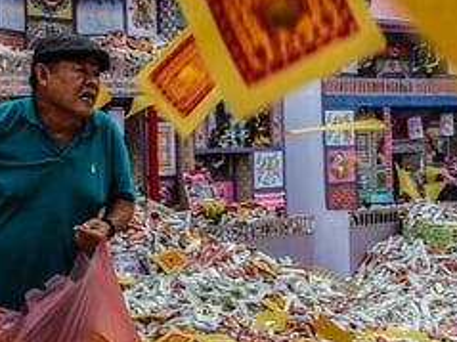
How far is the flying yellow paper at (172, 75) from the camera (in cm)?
204.3
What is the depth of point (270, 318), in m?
5.762
